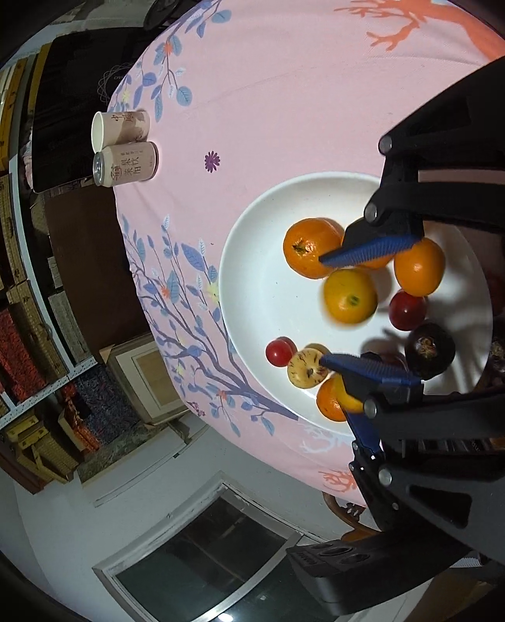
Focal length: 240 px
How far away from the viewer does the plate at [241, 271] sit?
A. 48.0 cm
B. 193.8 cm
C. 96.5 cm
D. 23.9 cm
D

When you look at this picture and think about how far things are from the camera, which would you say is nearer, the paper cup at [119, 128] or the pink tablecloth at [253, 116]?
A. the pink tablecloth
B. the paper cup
A

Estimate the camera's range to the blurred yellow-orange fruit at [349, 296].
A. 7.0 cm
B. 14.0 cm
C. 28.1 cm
B

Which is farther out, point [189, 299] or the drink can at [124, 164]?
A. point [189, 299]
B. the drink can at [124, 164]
A

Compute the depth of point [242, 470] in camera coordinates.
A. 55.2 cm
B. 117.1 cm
B

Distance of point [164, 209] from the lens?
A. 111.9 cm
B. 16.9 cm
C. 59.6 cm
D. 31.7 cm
D

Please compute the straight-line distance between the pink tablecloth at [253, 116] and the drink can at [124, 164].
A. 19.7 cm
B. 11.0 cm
A

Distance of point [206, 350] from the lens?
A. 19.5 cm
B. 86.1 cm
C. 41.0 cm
C

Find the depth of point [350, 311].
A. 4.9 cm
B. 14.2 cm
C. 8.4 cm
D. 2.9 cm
B

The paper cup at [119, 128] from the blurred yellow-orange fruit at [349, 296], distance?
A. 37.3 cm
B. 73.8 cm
A

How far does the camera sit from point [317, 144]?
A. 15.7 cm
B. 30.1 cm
A

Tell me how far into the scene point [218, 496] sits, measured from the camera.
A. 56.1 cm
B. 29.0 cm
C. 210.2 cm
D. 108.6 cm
D

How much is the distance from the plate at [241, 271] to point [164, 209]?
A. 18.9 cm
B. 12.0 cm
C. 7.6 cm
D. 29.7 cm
A

